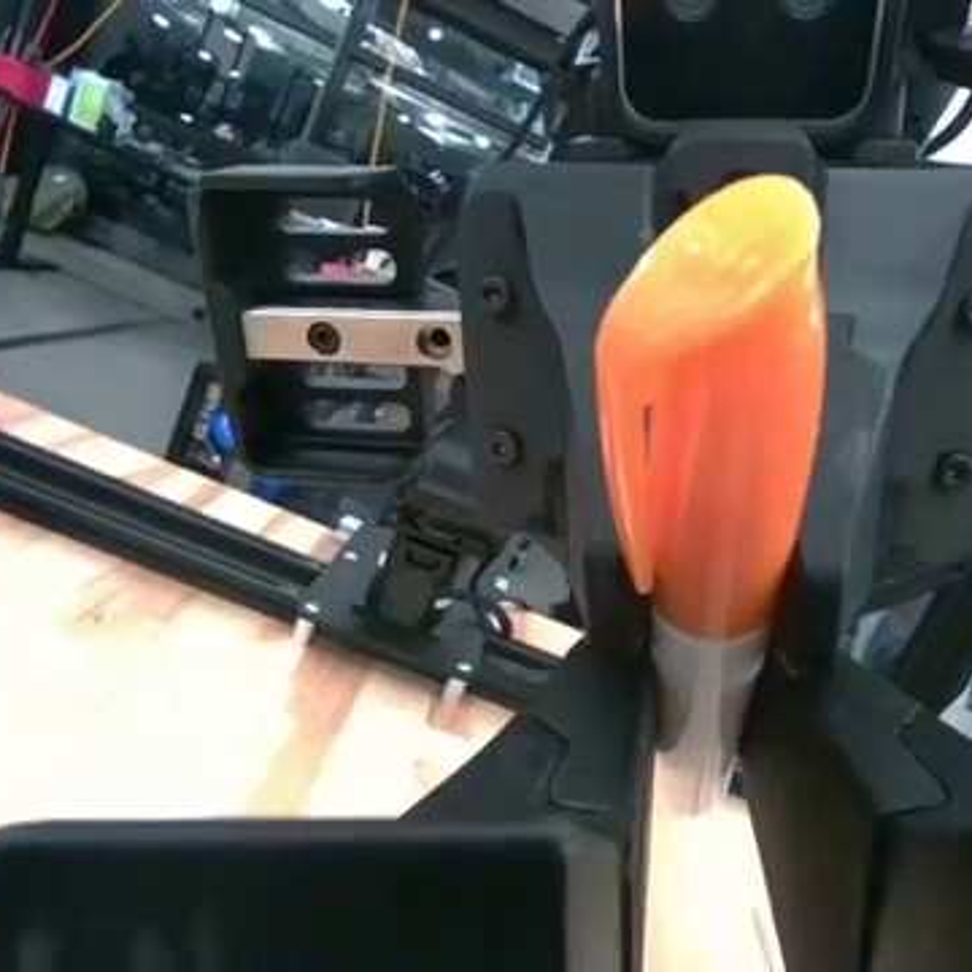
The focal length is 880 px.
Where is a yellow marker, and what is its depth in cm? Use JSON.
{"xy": [711, 346], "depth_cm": 6.2}
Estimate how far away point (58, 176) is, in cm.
412.5
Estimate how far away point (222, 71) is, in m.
4.05
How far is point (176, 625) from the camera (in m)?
0.53
